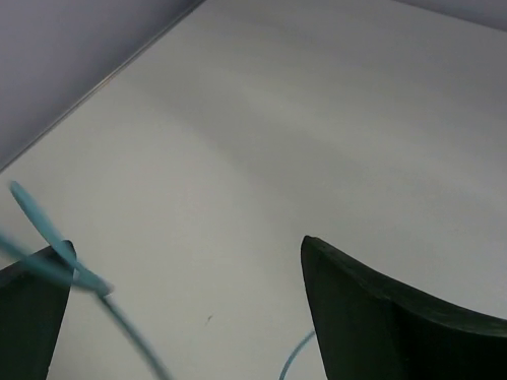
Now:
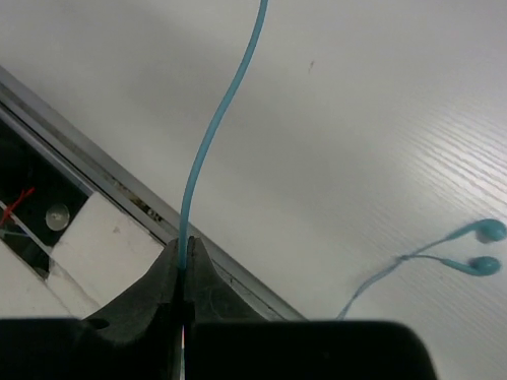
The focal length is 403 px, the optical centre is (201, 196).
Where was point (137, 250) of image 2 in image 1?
out of view
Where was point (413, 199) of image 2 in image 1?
out of view
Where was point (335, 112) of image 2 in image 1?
[218, 369]
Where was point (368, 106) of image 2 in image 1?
[246, 370]
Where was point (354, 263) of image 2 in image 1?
out of view
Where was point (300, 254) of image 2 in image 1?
out of view
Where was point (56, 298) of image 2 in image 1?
out of view
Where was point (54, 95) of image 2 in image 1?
hidden
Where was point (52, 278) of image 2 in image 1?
out of view
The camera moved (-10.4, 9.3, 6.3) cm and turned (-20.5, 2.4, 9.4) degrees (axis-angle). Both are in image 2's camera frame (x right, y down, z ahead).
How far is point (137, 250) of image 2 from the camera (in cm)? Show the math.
Same point in image 1: out of view, so can't triangulate
Estimated depth ≈ 39.6 cm
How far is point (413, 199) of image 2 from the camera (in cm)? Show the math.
Same point in image 1: out of view, so can't triangulate
Estimated depth ≈ 32.6 cm
